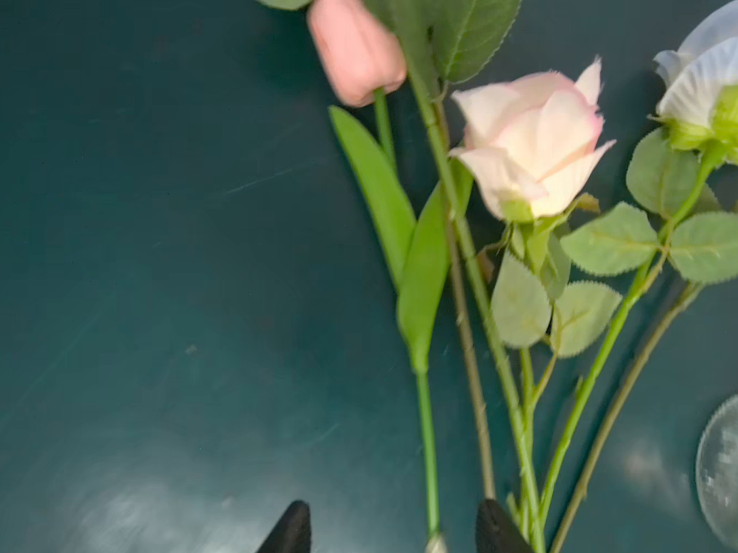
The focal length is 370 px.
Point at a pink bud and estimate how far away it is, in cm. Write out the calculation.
Position in the image: (359, 49)
Edge pixels: (321, 60), (392, 33)
Span in the image = sqrt((392 - 321)^2 + (60 - 33)^2) = 76 px
Real span: about 3.1 cm
Distance = focal length * real span / span in the image = 370 * 3.1 / 76 = 15.1 cm
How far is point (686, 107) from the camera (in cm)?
18.4
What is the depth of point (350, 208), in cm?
17.4
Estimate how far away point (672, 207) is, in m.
0.19
